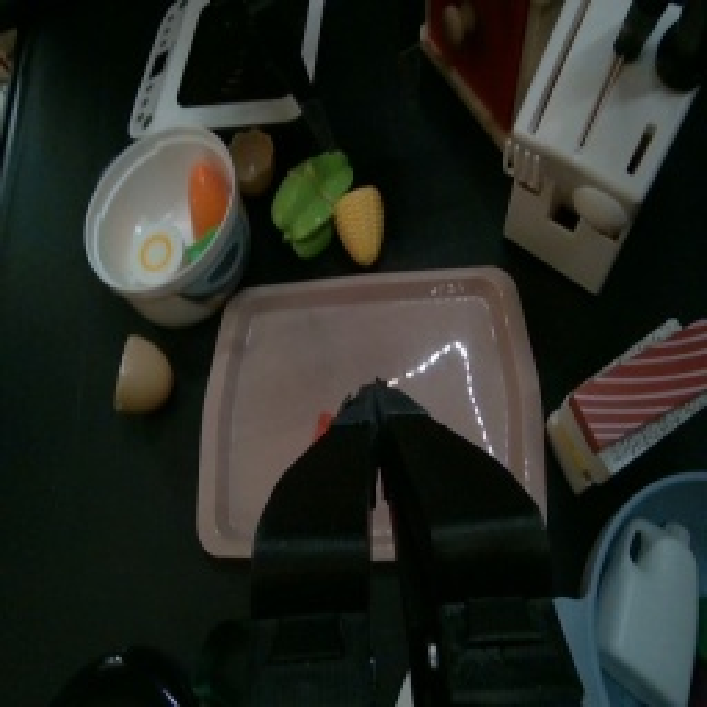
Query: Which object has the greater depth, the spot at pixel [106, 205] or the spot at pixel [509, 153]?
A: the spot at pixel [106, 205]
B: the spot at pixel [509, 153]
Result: A
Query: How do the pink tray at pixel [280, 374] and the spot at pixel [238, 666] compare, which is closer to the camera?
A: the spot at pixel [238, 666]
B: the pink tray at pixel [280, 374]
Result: A
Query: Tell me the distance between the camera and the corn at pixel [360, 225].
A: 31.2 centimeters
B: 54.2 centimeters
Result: A
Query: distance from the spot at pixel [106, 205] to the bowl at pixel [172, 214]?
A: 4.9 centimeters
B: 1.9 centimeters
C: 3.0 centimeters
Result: A
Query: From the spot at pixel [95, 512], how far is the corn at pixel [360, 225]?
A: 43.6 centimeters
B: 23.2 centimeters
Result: B
